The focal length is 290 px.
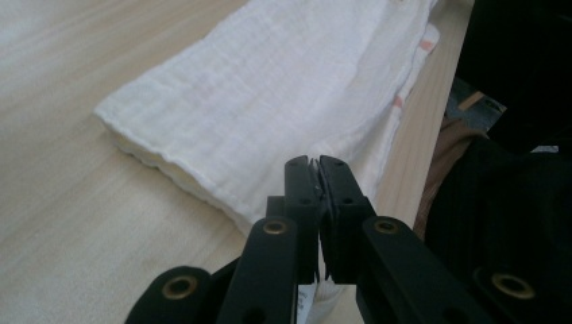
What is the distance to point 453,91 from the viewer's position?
4.891ft

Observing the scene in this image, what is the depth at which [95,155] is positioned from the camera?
0.132 metres

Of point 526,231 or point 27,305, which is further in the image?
point 526,231

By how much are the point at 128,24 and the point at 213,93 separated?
0.080 meters

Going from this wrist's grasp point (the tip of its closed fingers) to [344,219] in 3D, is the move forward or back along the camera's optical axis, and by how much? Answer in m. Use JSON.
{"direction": "back", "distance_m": 0.037}

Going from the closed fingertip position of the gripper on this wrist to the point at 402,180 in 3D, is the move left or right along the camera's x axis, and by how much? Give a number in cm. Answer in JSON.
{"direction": "right", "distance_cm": 6.3}

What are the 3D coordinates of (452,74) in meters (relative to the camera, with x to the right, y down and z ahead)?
(0.150, -0.079, 0.262)

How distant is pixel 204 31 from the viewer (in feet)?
0.635

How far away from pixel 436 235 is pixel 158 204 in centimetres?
21.4

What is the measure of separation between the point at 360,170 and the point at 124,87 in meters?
0.130

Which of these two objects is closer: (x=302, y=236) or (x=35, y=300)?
(x=302, y=236)

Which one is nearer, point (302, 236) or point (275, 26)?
point (302, 236)

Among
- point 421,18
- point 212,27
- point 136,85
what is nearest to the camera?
point 136,85

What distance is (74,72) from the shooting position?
0.150 metres

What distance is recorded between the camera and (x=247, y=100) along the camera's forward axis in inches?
6.31

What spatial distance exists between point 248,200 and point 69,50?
0.127m

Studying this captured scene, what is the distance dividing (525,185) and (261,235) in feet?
0.881

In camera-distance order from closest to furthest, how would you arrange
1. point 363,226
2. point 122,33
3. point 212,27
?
point 363,226 < point 122,33 < point 212,27

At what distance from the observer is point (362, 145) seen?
178mm

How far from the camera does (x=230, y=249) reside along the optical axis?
0.428ft

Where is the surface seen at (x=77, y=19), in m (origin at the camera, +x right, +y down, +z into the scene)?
(-0.120, -0.082, 0.167)

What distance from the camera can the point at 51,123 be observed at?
0.437ft

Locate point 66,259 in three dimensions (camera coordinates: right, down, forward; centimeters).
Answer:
(-8.3, 3.7, 11.0)

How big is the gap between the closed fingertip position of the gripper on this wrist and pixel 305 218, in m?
0.036

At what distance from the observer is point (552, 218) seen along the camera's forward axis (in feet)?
0.693

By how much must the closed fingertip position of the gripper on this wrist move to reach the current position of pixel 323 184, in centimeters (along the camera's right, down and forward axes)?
(0.2, 0.0, -1.9)

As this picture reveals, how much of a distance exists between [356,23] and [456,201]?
174 millimetres
